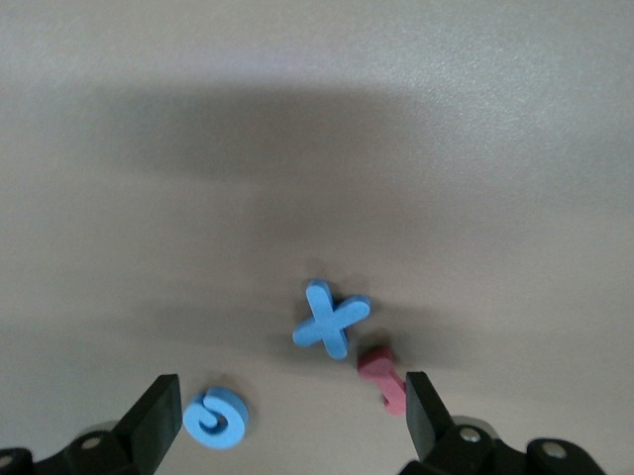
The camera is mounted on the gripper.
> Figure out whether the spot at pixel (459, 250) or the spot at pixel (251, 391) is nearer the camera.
the spot at pixel (459, 250)
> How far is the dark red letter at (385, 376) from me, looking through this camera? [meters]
0.174 m
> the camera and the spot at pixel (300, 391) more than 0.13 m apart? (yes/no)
yes
